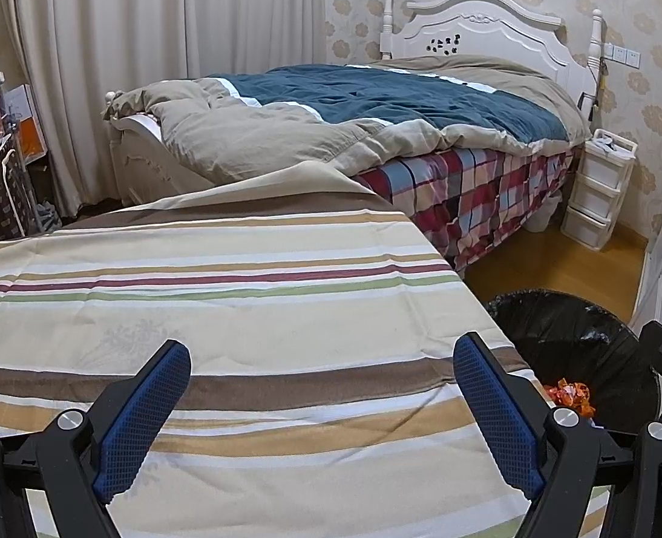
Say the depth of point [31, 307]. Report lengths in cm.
29.0 centimeters

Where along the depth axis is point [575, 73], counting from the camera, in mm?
1523 millimeters

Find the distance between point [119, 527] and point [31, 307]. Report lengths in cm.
25.7 centimeters

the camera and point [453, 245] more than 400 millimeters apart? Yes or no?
yes

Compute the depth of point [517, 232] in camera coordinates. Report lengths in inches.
67.6 inches

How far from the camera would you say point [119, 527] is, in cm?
15.0 centimeters

